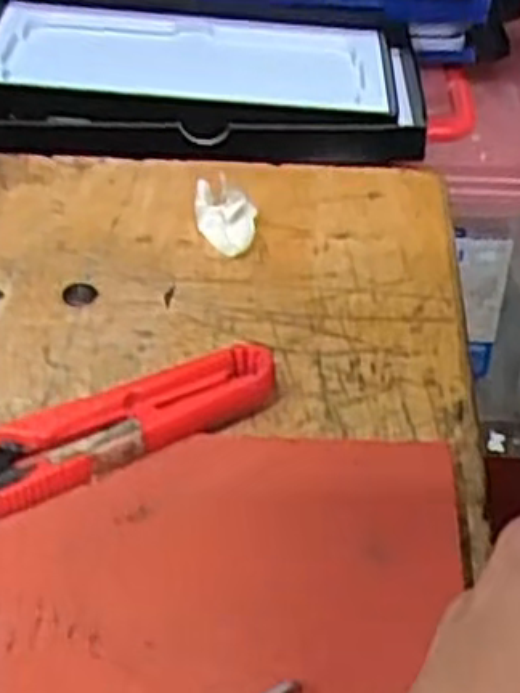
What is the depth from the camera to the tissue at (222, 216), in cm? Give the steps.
Edge pixels: (224, 175), (224, 256)
Actual size across the line of sight ≈ 2.7 cm
Size in pixels = 256 - 175 = 81 px
Focal length ≈ 1060 px
Distance = focal length · actual size / size in pixels = 1060 · 2.7 / 81 = 35.3 cm
